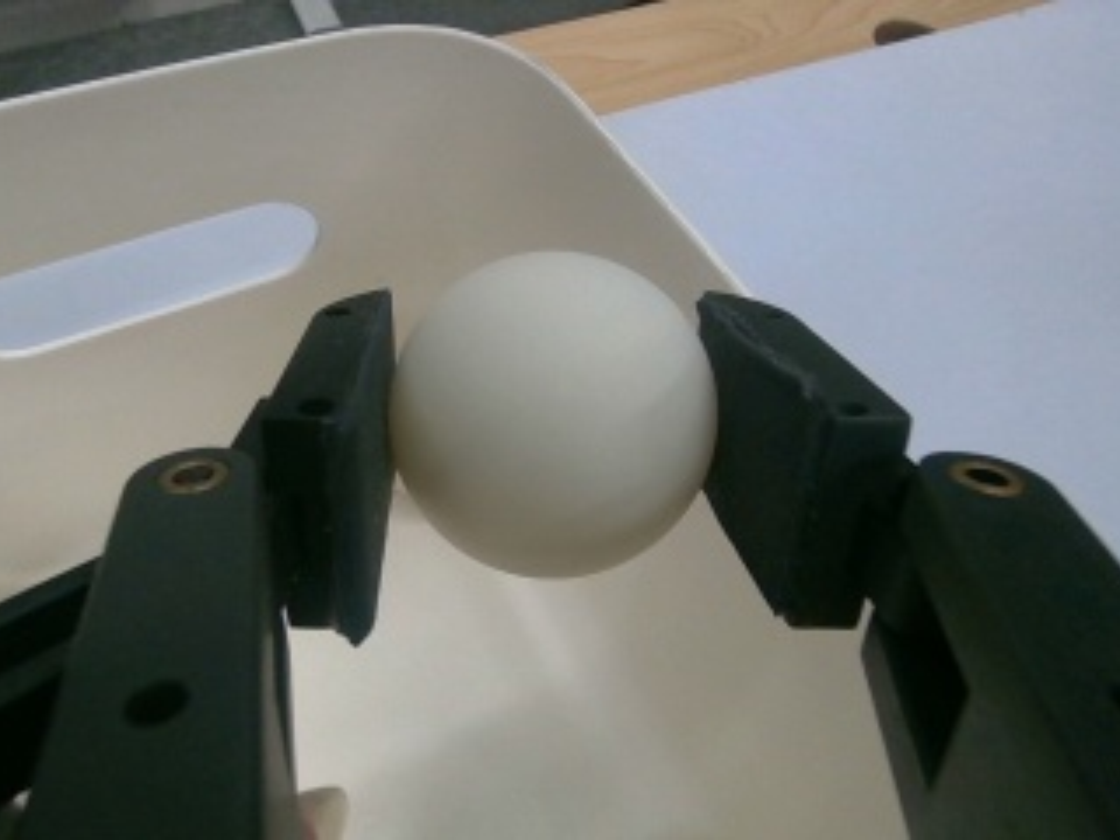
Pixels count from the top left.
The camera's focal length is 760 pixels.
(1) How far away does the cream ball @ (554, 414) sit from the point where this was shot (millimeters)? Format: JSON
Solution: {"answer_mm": 97}
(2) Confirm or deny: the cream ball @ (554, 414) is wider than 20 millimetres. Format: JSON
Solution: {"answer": true}
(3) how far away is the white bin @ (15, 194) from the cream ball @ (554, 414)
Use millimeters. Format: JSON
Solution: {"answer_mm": 121}
